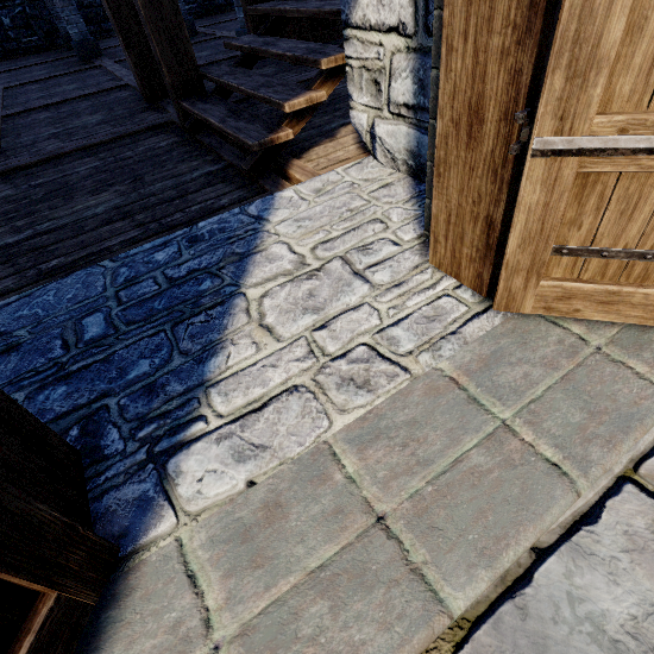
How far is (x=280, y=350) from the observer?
1689mm

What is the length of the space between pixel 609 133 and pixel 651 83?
0.13 metres

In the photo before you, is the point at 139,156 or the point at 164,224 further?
the point at 139,156

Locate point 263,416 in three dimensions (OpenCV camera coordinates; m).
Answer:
(-0.24, 0.34, 1.46)

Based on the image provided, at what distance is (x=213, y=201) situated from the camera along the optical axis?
9.63 feet

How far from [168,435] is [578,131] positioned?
5.44 ft

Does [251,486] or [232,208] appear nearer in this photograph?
[251,486]

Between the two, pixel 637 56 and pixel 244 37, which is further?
pixel 244 37

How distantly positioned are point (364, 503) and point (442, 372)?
0.58 meters

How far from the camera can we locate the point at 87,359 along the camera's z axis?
1821mm

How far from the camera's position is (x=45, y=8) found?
12256mm

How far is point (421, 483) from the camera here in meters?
1.19

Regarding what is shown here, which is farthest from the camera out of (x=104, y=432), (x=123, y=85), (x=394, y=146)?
(x=123, y=85)

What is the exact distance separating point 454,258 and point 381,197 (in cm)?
102

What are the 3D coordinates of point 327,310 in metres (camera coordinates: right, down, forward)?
(0.01, -0.08, 1.83)

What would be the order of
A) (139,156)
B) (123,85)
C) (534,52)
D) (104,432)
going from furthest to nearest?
(123,85)
(139,156)
(104,432)
(534,52)

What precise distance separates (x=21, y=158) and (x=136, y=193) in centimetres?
214

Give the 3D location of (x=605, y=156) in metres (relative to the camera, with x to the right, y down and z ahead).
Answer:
(0.78, -0.48, 1.04)

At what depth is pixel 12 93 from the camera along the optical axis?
754cm

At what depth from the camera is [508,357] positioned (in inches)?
58.1

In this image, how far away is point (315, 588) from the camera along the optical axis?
103 cm

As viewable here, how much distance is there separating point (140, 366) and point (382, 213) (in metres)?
1.63

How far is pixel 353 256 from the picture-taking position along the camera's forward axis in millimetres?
2112
